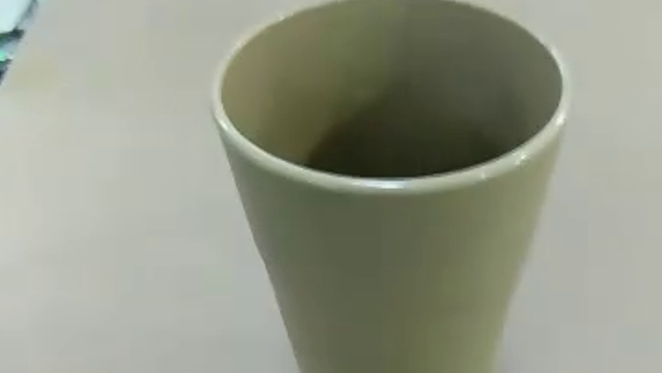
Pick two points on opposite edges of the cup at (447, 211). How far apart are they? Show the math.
Physical span ≈ 7.5 cm
Edge pixels: (268, 271), (548, 178)
Span in the image = √((548 - 268)² + (271 - 178)²) = 295 px
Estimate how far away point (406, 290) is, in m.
0.156
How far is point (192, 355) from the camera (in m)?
0.293
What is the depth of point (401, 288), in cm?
15.5
